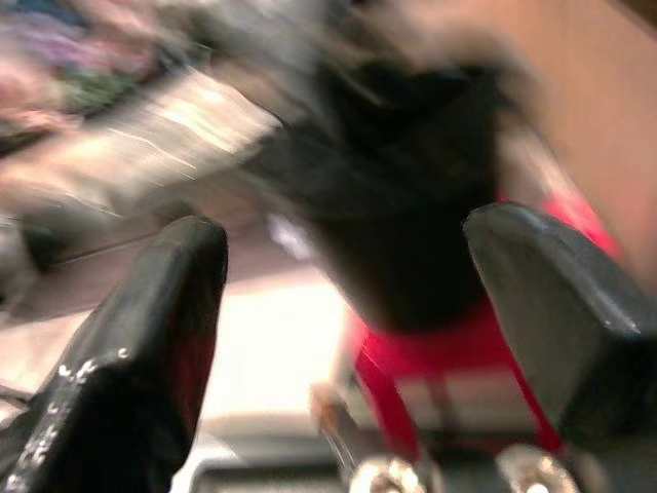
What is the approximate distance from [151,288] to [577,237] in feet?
0.24

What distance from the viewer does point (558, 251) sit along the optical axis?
2.70 inches

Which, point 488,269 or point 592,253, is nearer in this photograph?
point 592,253

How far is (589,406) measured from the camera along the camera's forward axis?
6.7cm

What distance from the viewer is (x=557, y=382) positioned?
0.239ft

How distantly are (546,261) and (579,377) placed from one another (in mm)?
19

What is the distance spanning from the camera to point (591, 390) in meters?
0.07

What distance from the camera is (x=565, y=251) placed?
0.225 feet

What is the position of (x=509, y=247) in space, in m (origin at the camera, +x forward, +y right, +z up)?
(0.081, 0.035, -0.001)

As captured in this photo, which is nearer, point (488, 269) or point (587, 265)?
point (587, 265)

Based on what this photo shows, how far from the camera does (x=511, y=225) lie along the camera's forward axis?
8.0 centimetres

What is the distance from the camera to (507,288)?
0.09 m

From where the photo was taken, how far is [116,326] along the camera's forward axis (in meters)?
0.06

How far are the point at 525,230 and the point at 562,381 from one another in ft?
0.09

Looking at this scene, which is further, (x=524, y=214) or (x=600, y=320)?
(x=524, y=214)

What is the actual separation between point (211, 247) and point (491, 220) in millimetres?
59

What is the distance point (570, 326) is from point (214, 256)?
65 millimetres

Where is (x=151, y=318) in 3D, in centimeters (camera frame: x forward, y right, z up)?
(6.0, -2.6, -1.1)

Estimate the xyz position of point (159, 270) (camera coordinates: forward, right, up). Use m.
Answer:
(0.067, -0.027, -0.005)

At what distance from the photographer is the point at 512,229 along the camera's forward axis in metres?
0.08
